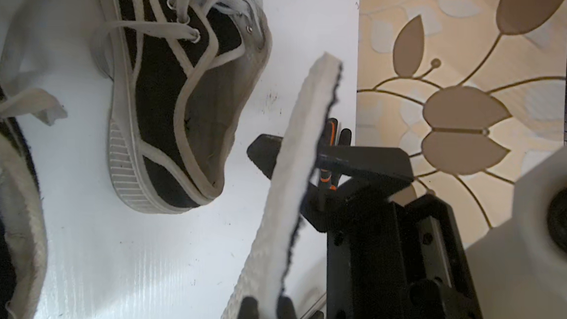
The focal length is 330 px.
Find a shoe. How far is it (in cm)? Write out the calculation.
Location: (181, 45)
Edge pixels: (98, 31), (261, 7)
Size in pixels = √((261 - 98)² + (31 - 7)²) = 165 px
Physical size ≈ 10.6 cm
Distance = focal length · physical size / size in pixels = 330 · 10.6 / 165 = 21.2 cm
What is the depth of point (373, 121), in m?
0.682
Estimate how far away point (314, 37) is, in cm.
47.7
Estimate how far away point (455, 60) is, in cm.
59.2
